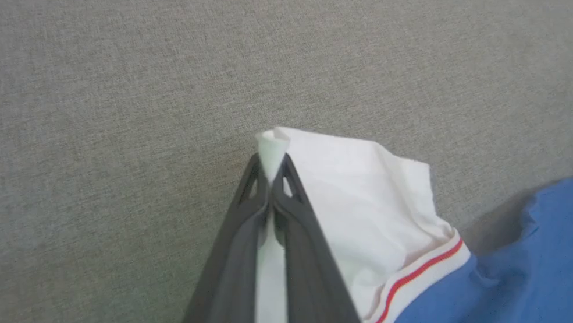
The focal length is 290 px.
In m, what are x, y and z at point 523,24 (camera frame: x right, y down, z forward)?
(0.211, -0.122, 0.257)

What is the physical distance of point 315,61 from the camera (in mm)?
193

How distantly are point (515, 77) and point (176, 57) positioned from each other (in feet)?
0.87

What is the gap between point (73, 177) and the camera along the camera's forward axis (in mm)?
138

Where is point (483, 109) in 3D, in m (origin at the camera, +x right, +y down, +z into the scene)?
(0.147, -0.039, 0.223)

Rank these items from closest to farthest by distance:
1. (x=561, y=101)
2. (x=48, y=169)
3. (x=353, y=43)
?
(x=48, y=169)
(x=353, y=43)
(x=561, y=101)

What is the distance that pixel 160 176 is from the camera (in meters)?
0.15

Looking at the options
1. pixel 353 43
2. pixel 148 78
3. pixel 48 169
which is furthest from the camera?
pixel 353 43

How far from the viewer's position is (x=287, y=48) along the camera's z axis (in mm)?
190

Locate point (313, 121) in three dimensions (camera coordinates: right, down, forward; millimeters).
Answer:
(17, -26, 182)

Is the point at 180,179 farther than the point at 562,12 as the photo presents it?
No

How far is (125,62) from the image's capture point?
6.20 inches

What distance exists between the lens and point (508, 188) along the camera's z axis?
21.5cm

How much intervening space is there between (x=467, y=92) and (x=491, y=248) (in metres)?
0.11

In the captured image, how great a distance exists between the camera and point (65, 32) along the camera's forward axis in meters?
0.15

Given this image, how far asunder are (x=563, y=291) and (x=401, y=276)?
4.95 inches

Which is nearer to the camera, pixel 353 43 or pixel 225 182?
pixel 225 182

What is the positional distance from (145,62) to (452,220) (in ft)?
0.71

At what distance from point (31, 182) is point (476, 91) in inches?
11.68

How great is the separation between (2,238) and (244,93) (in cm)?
14.6

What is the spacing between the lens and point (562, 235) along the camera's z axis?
203mm

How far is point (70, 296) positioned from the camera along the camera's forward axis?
0.424ft
